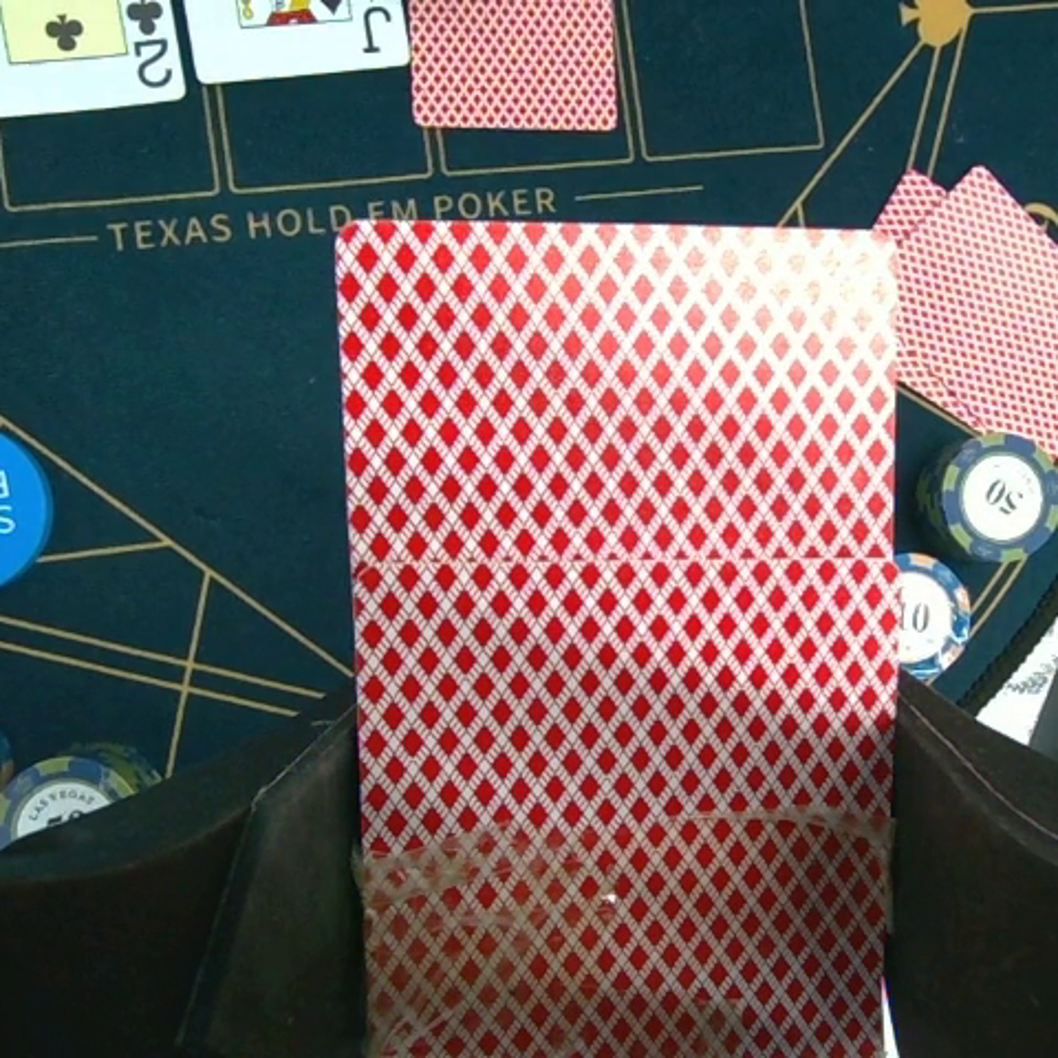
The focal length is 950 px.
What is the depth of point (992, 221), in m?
0.315
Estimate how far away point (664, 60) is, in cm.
30.1
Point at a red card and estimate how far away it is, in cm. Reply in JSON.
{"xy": [512, 60], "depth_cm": 29.4}
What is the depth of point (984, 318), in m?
0.314
